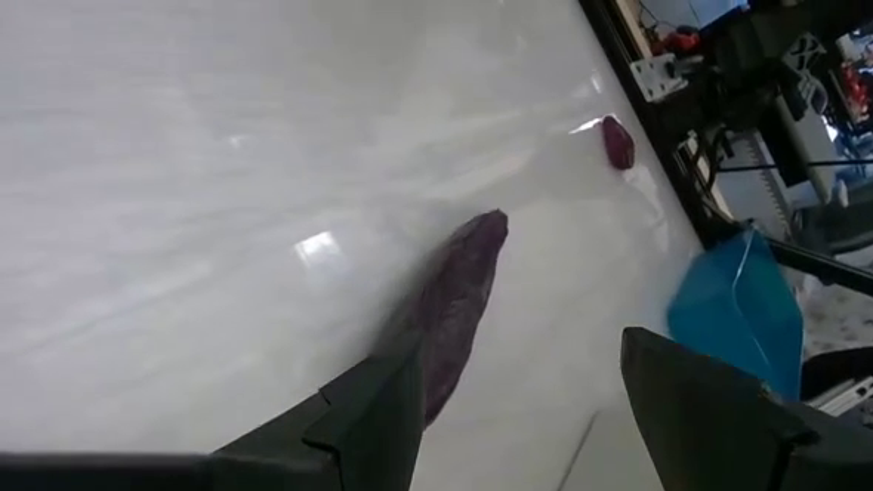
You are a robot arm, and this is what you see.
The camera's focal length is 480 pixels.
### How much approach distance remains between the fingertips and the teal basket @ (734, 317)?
Estimated 0.275 m.

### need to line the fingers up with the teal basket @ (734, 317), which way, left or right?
right

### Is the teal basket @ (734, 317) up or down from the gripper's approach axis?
Move the gripper down.

